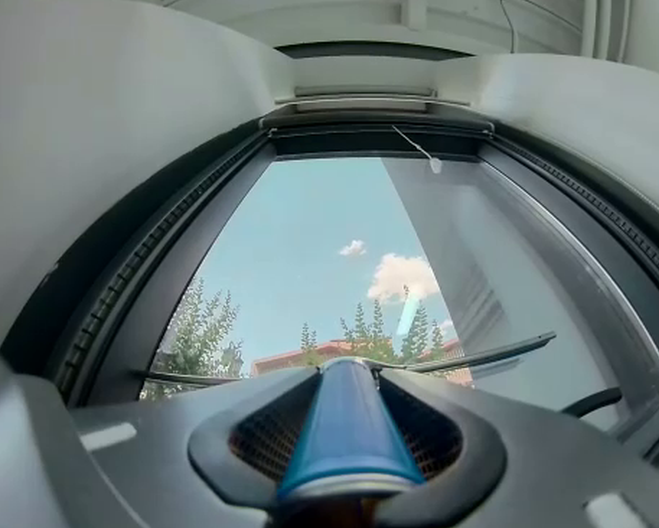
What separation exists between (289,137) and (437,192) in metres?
0.425

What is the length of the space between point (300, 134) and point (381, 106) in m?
0.808

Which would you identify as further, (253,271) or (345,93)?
(345,93)

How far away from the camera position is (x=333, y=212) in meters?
0.420

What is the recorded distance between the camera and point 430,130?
510 millimetres

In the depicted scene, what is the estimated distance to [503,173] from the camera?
45.7cm

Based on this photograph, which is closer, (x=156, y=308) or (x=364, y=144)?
(x=156, y=308)

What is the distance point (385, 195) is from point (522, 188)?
348 mm

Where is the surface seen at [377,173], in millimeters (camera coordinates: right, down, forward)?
(120, -234, 531)

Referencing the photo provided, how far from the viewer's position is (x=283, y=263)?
1.104 feet

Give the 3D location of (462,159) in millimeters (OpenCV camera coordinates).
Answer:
(416, -336, 579)

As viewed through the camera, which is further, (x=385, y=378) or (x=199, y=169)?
(x=199, y=169)

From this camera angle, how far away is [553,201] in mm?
309

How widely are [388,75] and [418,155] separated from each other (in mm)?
790

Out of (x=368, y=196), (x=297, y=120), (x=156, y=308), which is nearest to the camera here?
(x=156, y=308)

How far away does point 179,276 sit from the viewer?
0.243 m

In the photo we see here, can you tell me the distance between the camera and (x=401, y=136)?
53.7cm

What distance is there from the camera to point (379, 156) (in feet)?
1.957

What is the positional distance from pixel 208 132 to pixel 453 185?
560 millimetres

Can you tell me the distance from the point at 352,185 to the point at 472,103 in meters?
0.689

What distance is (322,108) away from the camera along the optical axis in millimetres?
1079

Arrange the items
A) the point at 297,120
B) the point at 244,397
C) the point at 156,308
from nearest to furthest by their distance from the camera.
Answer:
1. the point at 244,397
2. the point at 156,308
3. the point at 297,120

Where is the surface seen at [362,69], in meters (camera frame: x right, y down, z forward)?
(0.155, -1.050, 0.938)
